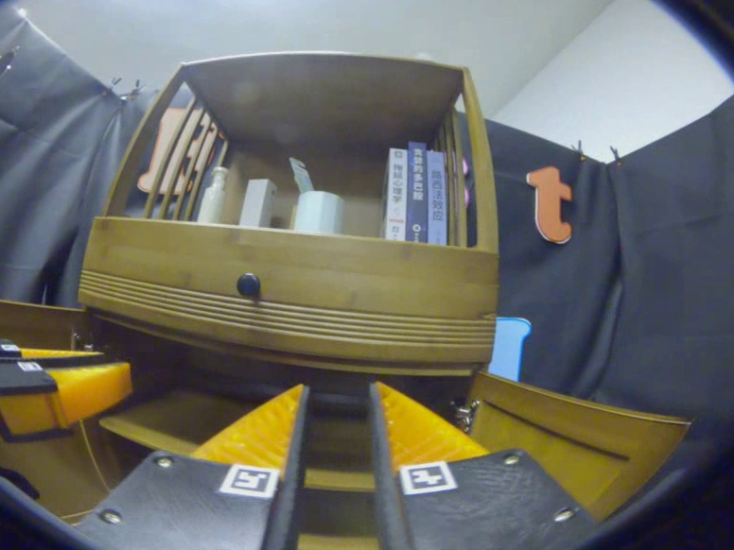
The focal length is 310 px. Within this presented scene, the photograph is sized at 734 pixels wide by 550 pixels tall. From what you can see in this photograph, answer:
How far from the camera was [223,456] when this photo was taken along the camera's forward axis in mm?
75

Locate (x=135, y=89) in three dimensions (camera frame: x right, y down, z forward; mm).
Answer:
(-975, -905, 777)

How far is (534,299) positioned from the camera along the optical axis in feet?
2.456

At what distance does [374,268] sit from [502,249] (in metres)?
0.593

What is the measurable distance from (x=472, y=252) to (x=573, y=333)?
65.3cm

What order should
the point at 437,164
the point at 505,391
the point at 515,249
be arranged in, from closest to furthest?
the point at 505,391 → the point at 437,164 → the point at 515,249

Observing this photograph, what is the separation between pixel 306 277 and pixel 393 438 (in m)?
0.245

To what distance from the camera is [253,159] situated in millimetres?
741

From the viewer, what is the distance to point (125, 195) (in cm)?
38.1

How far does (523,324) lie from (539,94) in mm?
2467

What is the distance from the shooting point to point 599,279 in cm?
73.6

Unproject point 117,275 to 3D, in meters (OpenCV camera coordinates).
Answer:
(-0.331, 0.006, 0.307)

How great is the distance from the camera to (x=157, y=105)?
404mm

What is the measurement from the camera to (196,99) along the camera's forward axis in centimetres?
53.0

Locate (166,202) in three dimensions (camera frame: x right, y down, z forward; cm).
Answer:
(-41.2, -16.6, 51.1)

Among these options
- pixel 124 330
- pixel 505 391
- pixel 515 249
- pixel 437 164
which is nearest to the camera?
pixel 505 391

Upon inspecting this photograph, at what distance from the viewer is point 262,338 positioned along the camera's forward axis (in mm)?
304

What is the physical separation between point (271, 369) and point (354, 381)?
0.192m

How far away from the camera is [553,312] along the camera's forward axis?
73.8 cm

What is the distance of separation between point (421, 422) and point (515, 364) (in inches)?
28.87

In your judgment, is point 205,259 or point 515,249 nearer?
point 205,259

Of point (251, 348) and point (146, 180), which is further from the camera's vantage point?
point (146, 180)

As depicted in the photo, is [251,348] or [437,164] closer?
[251,348]
